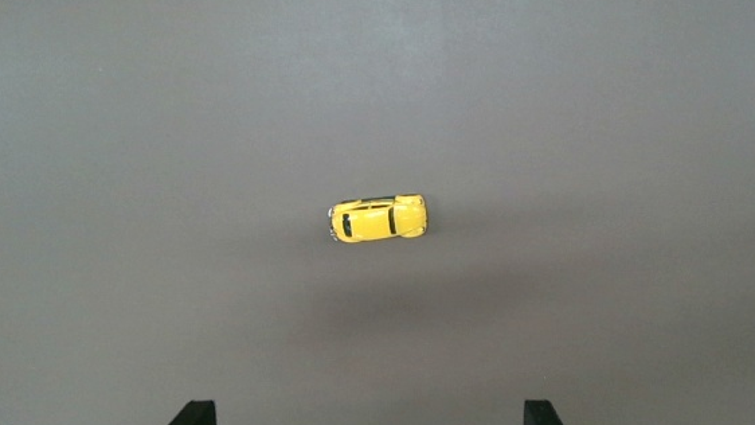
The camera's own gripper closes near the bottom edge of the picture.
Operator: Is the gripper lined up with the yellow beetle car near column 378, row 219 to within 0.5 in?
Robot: No.
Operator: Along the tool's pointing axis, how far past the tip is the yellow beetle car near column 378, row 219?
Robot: About 16.0 in.
